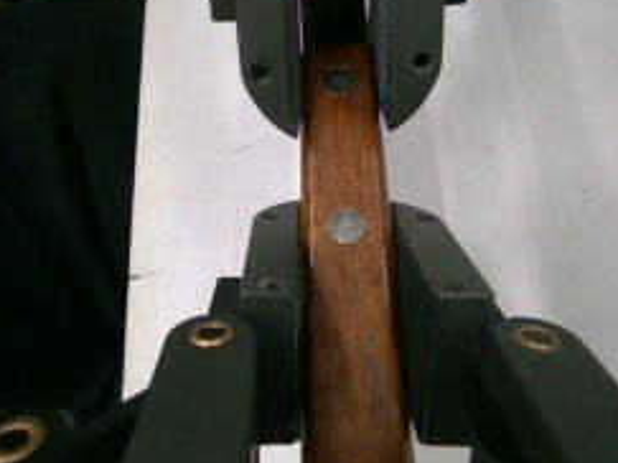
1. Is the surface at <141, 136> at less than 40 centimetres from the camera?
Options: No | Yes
Yes
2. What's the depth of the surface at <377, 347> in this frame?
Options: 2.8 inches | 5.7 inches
2.8 inches
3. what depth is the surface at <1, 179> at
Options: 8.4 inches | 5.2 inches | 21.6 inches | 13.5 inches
8.4 inches
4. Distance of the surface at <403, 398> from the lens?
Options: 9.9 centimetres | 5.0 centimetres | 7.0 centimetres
7.0 centimetres
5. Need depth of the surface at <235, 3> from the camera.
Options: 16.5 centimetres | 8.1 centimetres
8.1 centimetres
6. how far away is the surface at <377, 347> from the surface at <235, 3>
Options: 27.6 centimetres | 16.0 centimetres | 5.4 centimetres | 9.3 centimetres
5.4 centimetres
